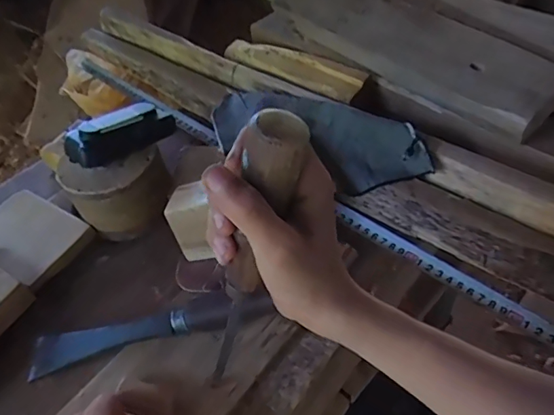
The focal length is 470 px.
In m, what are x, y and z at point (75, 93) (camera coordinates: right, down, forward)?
(-0.305, -0.172, 0.717)

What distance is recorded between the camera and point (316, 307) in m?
0.24

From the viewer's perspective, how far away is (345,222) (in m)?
0.48

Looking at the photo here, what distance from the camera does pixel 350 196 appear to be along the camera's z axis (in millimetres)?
485

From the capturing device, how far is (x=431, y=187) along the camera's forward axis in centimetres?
46.6

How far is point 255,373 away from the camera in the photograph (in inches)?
14.90

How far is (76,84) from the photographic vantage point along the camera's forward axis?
73.9cm

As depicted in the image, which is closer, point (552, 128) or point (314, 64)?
point (552, 128)

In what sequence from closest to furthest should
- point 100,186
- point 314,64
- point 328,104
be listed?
1. point 100,186
2. point 328,104
3. point 314,64

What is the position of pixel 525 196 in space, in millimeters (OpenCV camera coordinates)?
(223, -9, 425)

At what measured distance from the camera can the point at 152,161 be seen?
0.47 metres

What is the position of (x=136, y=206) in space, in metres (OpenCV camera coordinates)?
(-0.140, -0.001, 0.473)

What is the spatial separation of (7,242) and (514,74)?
541mm

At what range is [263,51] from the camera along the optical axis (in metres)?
0.63

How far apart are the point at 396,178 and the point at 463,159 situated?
65 mm

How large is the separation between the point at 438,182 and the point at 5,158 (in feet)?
6.39

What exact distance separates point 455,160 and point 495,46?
14.5 centimetres

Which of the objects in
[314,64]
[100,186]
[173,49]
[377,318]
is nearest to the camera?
[377,318]

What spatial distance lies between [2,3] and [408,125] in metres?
2.30

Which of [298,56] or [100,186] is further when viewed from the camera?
[298,56]

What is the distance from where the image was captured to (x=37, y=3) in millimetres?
2155

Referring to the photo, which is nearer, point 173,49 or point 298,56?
point 298,56
